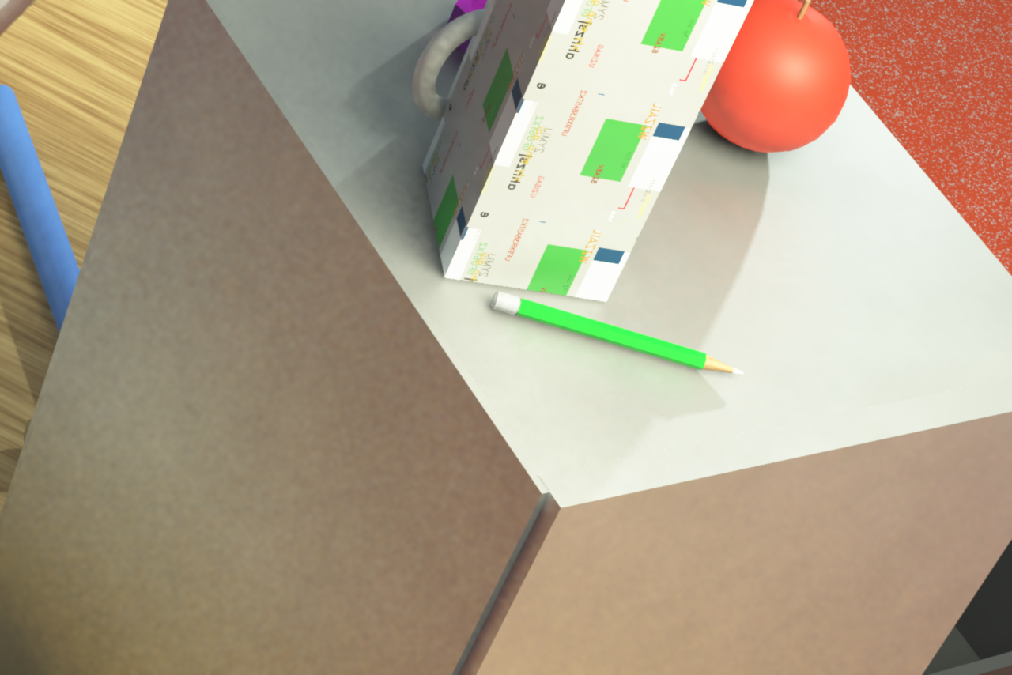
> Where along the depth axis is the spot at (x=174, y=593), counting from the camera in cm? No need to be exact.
Around 140 cm.
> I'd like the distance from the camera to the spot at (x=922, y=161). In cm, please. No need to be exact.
The spot at (x=922, y=161) sits about 340 cm away.
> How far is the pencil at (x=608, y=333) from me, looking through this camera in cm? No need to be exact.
Roughly 121 cm.
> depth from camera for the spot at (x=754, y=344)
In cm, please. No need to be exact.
It's 125 cm away.
